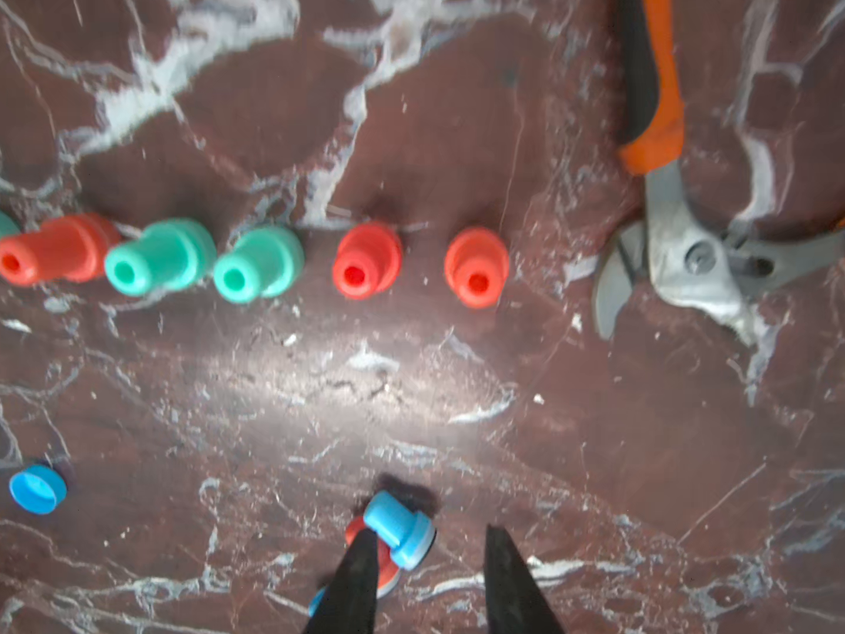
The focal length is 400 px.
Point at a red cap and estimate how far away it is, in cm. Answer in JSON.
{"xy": [71, 243], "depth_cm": 16.1}
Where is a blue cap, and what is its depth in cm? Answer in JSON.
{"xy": [36, 487], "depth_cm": 23.2}
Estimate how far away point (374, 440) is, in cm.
21.0
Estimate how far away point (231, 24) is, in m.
0.15
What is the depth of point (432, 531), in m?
0.21
